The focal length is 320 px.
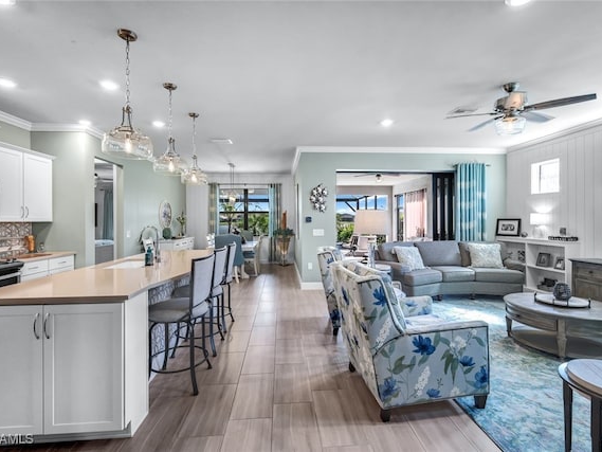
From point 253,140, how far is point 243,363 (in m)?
3.71

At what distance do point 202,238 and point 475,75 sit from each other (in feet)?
26.1

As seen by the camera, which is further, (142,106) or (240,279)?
(240,279)

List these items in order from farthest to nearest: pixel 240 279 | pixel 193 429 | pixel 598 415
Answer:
pixel 240 279 → pixel 193 429 → pixel 598 415

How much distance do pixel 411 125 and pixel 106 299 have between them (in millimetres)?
4320

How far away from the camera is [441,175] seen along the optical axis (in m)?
6.47

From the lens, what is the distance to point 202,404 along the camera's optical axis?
2256mm

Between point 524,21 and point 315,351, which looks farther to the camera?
point 315,351

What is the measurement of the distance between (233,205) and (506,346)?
26.1ft

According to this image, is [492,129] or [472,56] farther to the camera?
[492,129]

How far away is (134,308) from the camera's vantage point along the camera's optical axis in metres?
1.94

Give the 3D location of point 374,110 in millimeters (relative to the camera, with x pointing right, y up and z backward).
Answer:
(908, 1436, -3937)

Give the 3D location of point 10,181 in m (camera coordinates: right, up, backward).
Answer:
(-3.47, 0.53, -3.75)

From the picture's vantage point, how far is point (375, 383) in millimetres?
2036

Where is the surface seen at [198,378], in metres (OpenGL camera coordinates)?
(-0.86, -1.28, -2.65)

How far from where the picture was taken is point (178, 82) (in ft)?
10.0

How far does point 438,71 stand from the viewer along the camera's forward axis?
2.90m

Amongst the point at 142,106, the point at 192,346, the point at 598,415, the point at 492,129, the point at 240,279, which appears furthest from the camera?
the point at 240,279

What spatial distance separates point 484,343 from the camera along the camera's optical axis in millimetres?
2094

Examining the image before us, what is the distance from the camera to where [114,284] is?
6.92 ft

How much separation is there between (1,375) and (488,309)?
524 cm

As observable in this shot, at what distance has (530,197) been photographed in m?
5.63

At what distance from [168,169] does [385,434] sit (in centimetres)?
314
